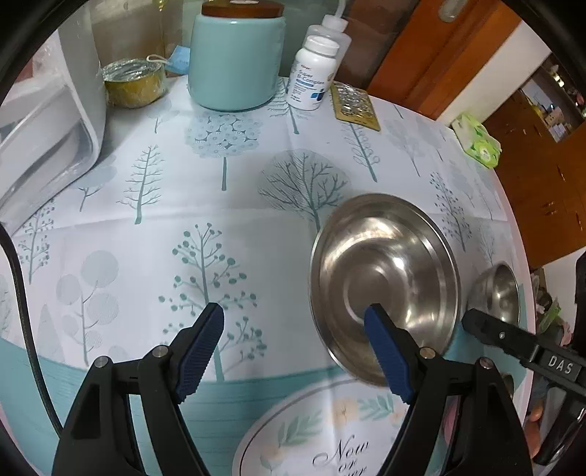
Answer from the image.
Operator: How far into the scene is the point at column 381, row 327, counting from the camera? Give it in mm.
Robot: 91 mm.
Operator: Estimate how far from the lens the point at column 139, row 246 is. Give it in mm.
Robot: 159 mm.
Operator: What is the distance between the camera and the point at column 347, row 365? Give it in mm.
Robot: 123 mm.
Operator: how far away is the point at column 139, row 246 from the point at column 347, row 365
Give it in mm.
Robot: 182 mm.
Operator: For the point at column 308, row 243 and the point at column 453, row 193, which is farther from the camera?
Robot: The point at column 453, row 193.
